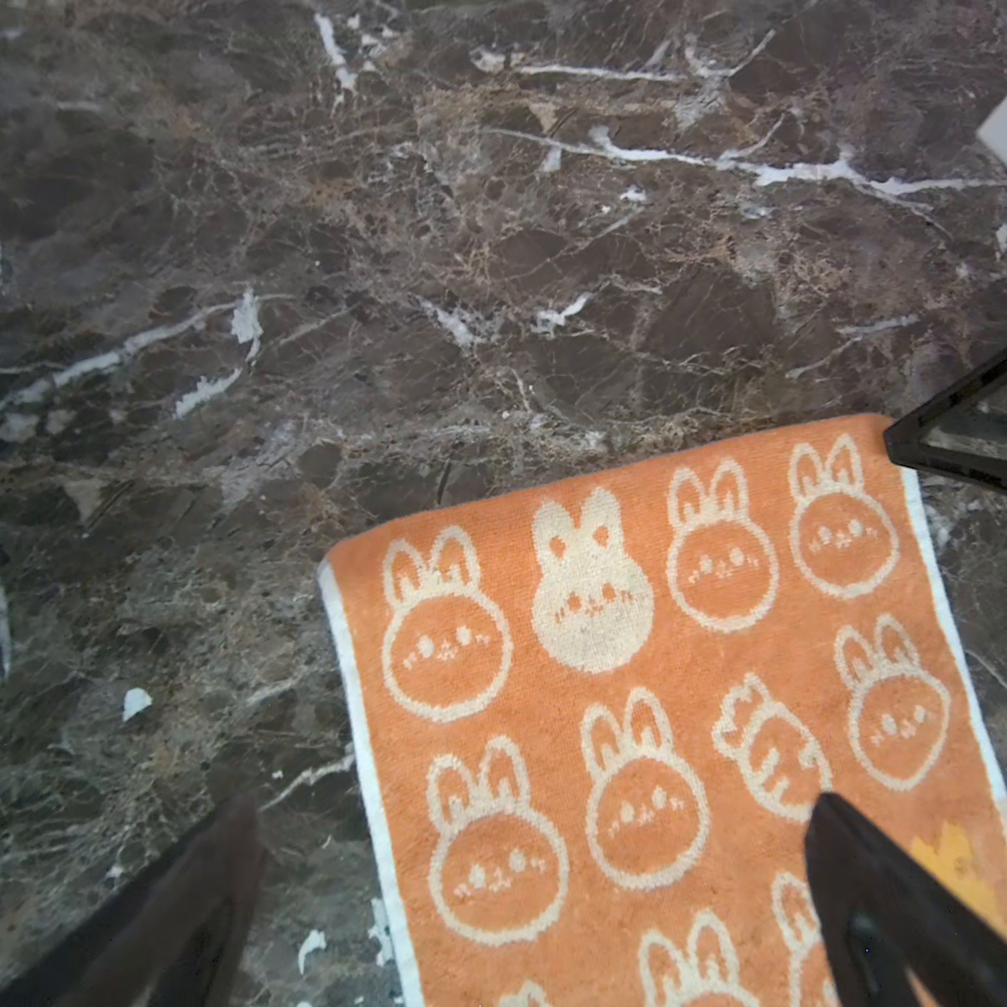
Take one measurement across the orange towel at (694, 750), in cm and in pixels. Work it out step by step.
Real size: about 25.5 cm
Opposite edges: (368, 816), (973, 694)
Apparent size = sqrt((973 - 368)^2 + (816 - 694)^2) = 617 px
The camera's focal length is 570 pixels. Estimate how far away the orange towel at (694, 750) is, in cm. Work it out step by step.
Distance from the camera = focal length * real size / apparent size = 570 * 25.5 / 617 = 23.6 cm
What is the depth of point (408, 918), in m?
0.199
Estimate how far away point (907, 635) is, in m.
0.246
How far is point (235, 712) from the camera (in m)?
0.207
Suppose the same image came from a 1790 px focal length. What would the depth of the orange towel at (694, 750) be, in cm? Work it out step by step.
Distance from the camera = focal length * real size / apparent size = 1790 * 25.5 / 617 = 74.0 cm
